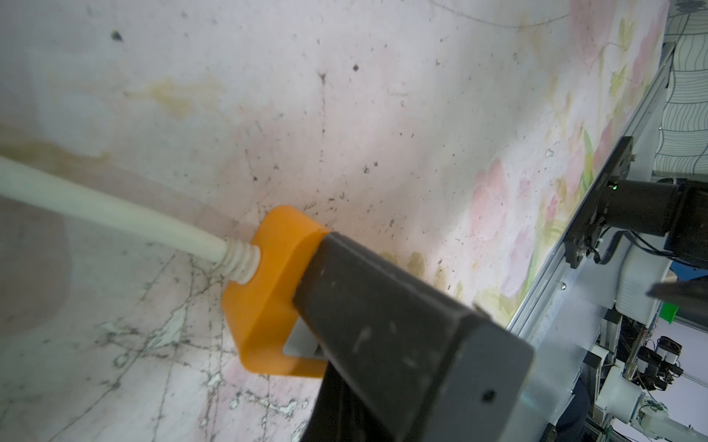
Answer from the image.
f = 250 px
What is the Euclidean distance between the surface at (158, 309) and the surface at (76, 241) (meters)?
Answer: 0.031 meters
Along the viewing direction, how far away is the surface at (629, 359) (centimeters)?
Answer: 74.4 centimeters
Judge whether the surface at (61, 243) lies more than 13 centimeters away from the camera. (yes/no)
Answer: no
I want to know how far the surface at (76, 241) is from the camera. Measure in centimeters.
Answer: 7.1 centimeters
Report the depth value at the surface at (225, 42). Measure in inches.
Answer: 3.1 inches
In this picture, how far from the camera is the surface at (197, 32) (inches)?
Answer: 2.9 inches
